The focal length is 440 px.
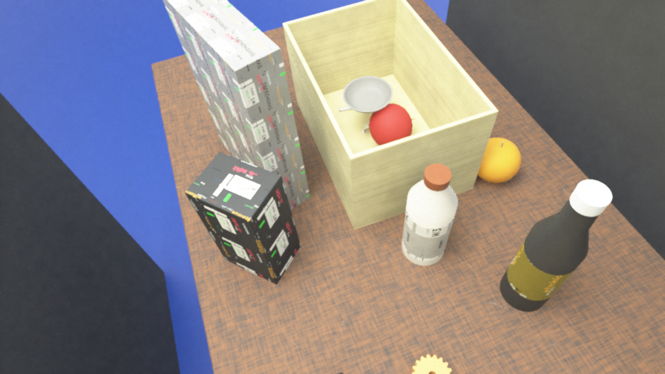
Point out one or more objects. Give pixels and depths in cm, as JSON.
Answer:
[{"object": "bottle", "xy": [554, 248], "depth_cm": 45.5}, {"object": "box", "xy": [246, 215], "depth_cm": 48.1}]

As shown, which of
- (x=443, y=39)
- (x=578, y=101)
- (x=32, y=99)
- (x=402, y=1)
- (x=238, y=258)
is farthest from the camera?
(x=32, y=99)

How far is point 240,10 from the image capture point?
8.200 feet

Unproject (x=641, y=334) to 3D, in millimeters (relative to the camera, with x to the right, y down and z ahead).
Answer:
(386, 184, 547)

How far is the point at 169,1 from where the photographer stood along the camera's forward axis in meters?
0.537

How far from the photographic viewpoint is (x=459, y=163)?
24.35 inches

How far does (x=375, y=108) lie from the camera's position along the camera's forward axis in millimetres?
709

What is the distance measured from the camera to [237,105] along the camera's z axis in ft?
1.720

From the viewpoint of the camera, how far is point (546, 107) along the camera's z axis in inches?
35.11

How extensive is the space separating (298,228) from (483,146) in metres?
0.294

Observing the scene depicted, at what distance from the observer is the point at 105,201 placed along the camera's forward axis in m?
1.773

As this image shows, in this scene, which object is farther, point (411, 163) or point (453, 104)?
point (453, 104)

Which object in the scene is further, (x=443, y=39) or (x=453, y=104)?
(x=443, y=39)

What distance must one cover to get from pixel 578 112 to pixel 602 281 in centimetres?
36.0

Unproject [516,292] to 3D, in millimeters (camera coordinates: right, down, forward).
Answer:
(231, 132, 548)

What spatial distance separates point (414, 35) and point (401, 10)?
53 millimetres

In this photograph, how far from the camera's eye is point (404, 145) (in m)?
0.540

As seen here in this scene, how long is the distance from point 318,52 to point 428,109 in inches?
8.40
